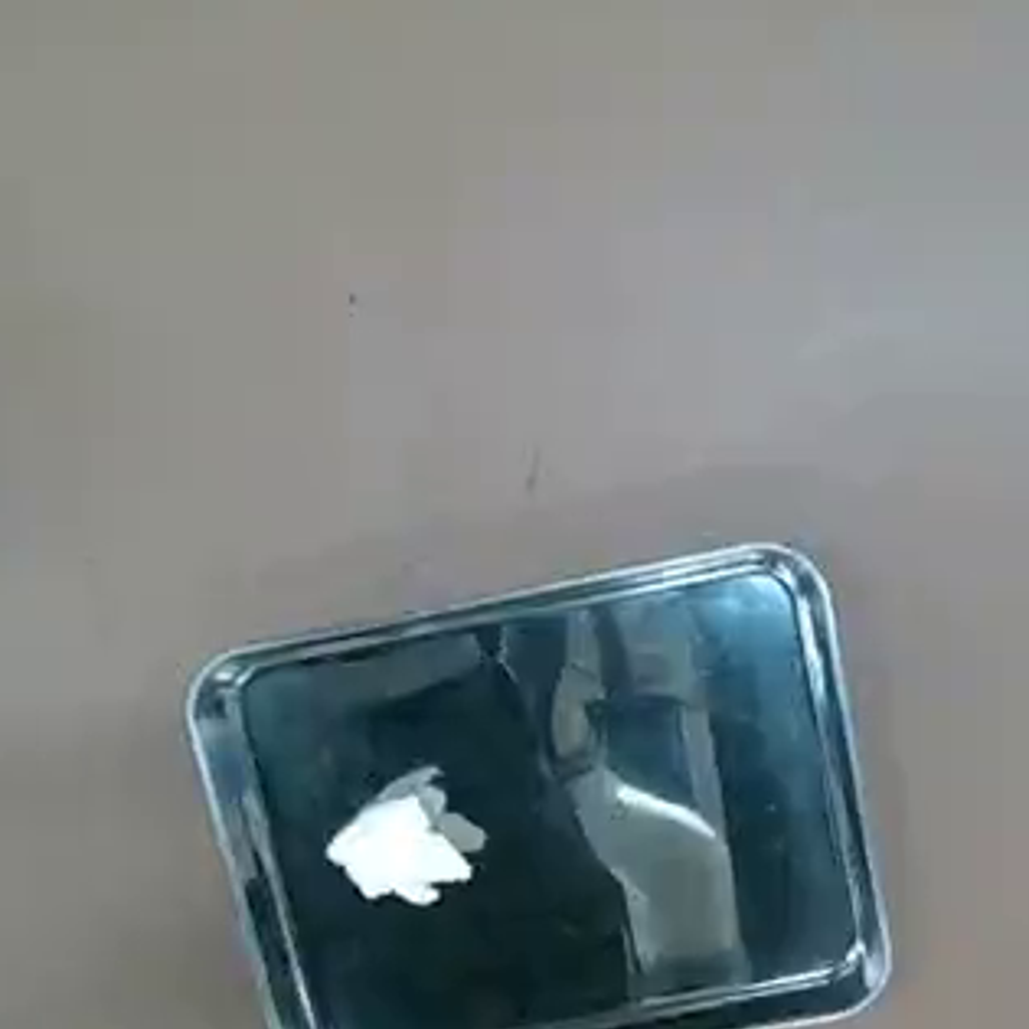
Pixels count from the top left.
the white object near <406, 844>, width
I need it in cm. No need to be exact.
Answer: 5cm
